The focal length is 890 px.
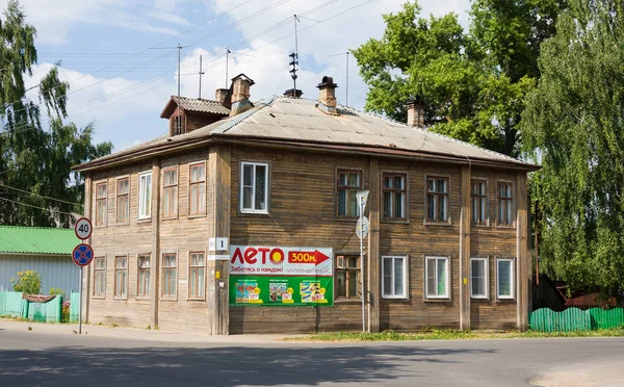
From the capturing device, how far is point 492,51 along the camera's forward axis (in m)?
50.3

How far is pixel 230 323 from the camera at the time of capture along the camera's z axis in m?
29.1

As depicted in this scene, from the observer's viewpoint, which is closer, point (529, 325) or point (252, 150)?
point (252, 150)

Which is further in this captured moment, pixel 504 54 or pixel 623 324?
pixel 504 54

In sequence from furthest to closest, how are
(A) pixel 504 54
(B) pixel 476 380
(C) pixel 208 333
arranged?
1. (A) pixel 504 54
2. (C) pixel 208 333
3. (B) pixel 476 380

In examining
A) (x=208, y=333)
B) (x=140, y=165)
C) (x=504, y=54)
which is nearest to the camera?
(x=208, y=333)

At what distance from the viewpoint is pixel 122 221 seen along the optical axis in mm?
35562

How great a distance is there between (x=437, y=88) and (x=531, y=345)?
993 inches

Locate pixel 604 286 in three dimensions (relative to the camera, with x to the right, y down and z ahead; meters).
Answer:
(12.88, 4.10, 39.06)

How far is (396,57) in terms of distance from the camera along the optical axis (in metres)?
51.2

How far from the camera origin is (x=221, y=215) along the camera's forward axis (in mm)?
29141

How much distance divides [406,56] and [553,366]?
35146 millimetres

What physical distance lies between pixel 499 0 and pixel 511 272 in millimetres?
19622

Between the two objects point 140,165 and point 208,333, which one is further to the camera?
point 140,165

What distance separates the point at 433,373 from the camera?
1566cm

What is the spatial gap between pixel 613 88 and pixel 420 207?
11.4 metres

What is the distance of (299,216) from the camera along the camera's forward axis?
101 feet

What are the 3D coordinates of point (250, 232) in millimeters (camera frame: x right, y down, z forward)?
(-2072, 1306, 29719)

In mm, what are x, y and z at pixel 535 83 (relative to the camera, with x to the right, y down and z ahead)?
(12306, -6052, 48969)

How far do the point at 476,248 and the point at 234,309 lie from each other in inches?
419

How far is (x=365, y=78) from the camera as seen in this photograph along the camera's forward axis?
5262 centimetres

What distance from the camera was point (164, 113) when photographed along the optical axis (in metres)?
36.2

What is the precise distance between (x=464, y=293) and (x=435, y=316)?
63.4 inches
